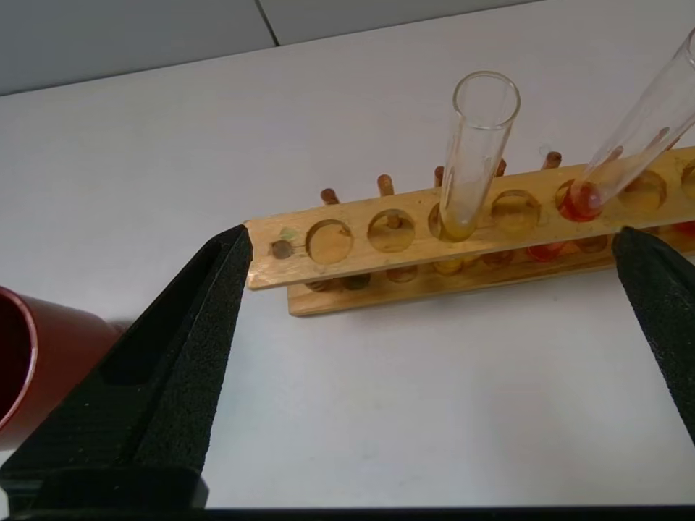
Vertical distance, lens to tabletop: 0.297 meters.
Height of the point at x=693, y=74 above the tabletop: 0.185 meters.
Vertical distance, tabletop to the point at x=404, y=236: 0.083 meters.
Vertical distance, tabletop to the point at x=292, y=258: 0.088 meters.
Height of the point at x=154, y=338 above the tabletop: 0.219 meters.
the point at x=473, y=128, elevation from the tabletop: 0.185 meters.
